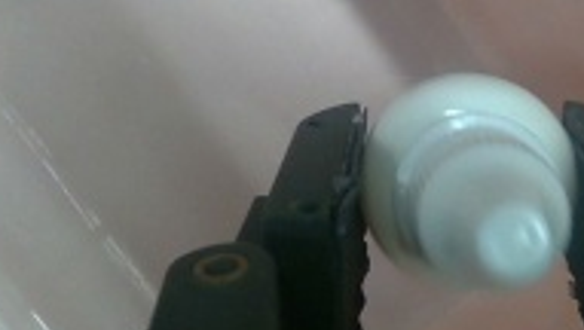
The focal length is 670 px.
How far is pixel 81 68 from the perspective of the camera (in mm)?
181

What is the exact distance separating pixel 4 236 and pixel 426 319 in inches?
4.41

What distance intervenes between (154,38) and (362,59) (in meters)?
0.054

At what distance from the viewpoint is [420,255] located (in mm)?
79

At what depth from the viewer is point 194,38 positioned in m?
0.178

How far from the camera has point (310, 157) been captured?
0.303 ft

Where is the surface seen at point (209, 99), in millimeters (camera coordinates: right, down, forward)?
(-21, -17, 179)

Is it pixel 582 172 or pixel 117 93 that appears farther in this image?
pixel 117 93

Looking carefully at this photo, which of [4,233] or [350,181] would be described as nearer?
[350,181]

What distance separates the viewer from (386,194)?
8.5 centimetres

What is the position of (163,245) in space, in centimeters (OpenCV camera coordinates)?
(-3.2, 2.1, 18.4)

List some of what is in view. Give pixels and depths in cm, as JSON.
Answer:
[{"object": "white bottle", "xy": [466, 175], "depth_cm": 7.6}]

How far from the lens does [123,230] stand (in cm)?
18.5

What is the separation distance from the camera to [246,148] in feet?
0.590

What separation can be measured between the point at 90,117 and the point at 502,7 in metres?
0.111

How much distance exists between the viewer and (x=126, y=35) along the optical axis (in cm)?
18.0

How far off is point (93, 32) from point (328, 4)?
2.40 inches
